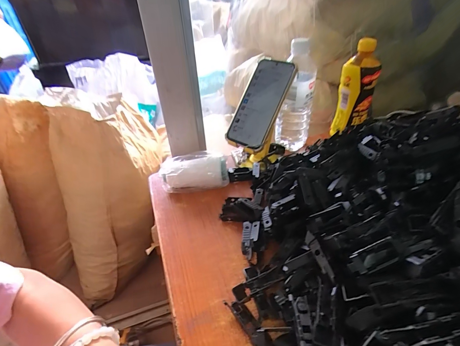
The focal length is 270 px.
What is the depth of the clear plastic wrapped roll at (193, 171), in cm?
48.4
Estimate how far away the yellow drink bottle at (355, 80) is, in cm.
55.3
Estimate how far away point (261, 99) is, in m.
0.478
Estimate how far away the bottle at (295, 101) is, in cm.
53.0
